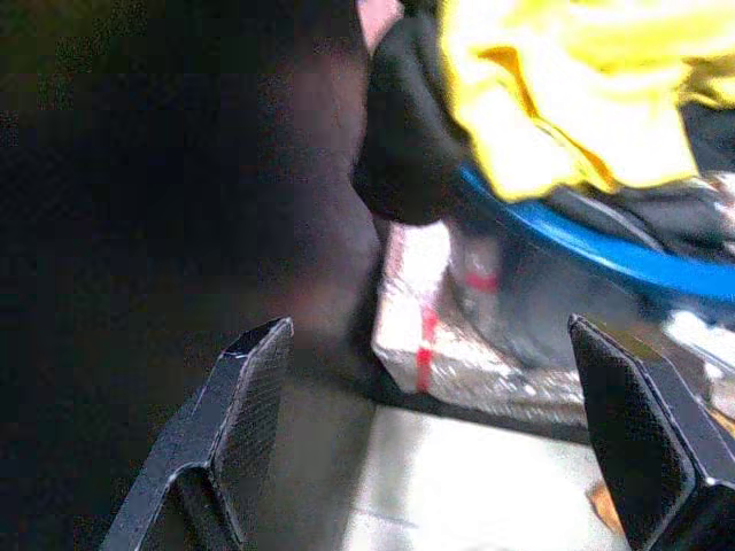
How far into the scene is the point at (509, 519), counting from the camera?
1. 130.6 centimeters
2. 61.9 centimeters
2

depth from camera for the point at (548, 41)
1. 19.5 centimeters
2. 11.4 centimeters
1

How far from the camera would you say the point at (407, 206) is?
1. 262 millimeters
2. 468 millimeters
1

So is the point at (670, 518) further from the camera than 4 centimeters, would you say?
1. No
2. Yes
2

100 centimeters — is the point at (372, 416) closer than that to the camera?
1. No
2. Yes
2

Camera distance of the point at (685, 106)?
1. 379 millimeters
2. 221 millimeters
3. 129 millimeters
2

